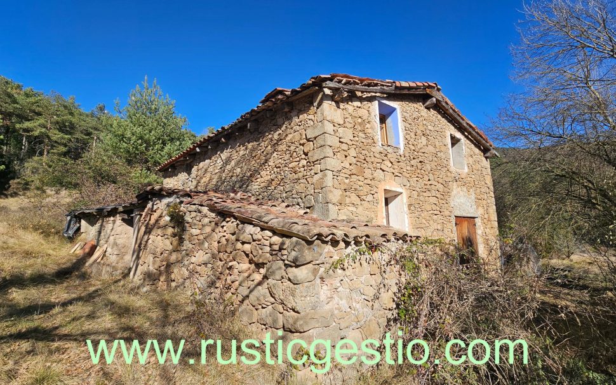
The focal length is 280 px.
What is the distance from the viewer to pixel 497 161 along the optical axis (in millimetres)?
10211

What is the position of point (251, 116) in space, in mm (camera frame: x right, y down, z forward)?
(-1311, -1771, 6434)

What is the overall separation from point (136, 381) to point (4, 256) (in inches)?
241

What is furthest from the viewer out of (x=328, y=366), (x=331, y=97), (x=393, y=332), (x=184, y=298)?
(x=331, y=97)

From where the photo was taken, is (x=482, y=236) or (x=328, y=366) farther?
(x=482, y=236)

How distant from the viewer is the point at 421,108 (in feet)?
24.1

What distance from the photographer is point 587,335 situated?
352 centimetres

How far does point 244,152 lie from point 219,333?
4425 millimetres

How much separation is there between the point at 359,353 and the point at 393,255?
1.36 m

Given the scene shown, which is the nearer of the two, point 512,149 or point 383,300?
point 383,300

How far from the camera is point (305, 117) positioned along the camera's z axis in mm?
5613

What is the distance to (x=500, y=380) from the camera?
127 inches

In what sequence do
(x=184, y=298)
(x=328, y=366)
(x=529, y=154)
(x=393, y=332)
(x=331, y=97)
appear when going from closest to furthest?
(x=328, y=366), (x=393, y=332), (x=184, y=298), (x=331, y=97), (x=529, y=154)

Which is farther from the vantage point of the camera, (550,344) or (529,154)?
(529,154)

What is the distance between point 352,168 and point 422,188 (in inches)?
90.3

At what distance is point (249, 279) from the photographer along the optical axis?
3.77m

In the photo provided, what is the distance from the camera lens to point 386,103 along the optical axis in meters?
6.49

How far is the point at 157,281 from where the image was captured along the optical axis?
5.32m

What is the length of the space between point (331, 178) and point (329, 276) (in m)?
2.17

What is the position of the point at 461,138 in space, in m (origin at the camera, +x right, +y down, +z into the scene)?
(4.74, -1.68, 8.52)

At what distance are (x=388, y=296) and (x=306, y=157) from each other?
291 centimetres

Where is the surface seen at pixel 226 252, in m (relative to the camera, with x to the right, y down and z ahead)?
(-1.25, 0.92, 4.22)

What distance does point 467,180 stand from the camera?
823 centimetres
